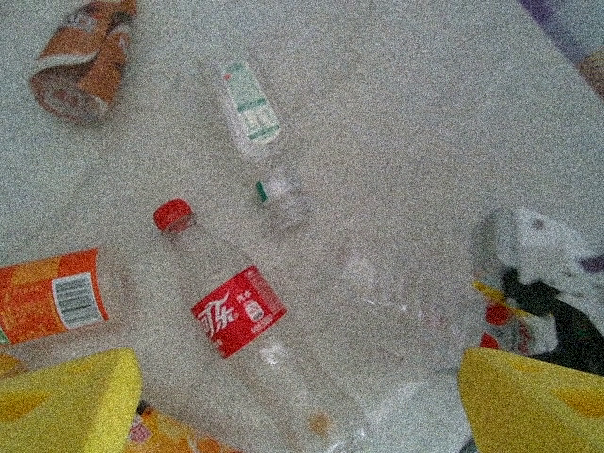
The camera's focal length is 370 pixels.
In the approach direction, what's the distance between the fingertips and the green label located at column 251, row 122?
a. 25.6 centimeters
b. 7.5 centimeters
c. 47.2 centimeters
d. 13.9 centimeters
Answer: a
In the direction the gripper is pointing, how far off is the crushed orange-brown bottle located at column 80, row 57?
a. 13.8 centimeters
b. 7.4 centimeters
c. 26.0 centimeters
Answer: c
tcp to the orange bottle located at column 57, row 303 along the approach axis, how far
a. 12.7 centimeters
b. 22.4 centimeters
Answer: a
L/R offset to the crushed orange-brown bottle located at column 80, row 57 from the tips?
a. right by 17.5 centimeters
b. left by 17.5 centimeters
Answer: b
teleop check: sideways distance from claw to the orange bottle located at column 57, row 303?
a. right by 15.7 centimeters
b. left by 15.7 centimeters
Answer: b
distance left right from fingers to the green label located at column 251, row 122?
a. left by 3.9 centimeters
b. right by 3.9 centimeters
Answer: a
